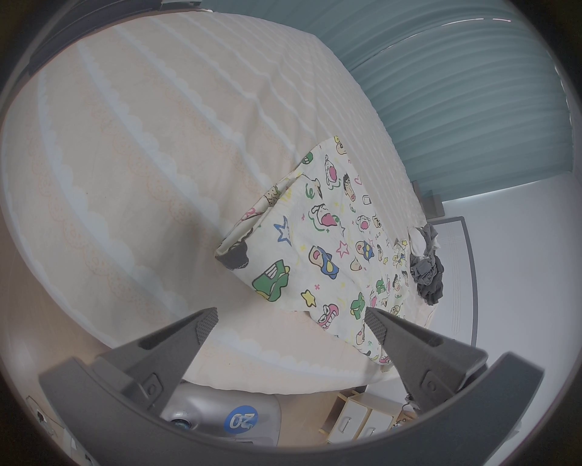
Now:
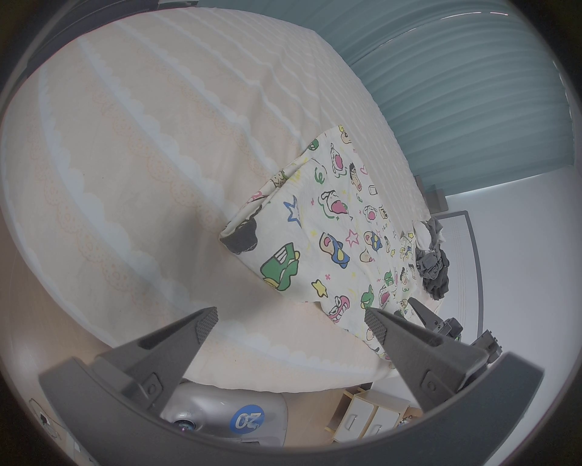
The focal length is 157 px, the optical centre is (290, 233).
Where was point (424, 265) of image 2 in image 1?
[418, 271]
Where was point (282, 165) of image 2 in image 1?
[276, 179]
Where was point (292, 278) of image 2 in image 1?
[282, 289]
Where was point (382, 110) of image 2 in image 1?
[381, 116]
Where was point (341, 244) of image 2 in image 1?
[330, 256]
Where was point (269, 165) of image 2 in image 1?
[263, 180]
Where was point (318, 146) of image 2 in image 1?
[312, 159]
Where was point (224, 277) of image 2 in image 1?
[220, 289]
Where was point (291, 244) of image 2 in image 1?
[281, 261]
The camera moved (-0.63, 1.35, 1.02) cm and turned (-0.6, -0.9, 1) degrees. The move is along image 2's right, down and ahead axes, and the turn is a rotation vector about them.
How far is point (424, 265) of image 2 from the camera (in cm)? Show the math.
In image 1: (418, 271)
Lens distortion: too large to triangulate
Depth by eye: about 59.8 cm
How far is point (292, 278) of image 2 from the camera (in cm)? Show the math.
In image 1: (282, 289)
Lens distortion: small
With the camera's turn undone = (282, 289) rotated by (0.6, 0.9, -1) degrees = (285, 287)
Disparity in y = 287 - 278 = 9 px, too small to triangulate
Depth by eye: about 15.0 cm
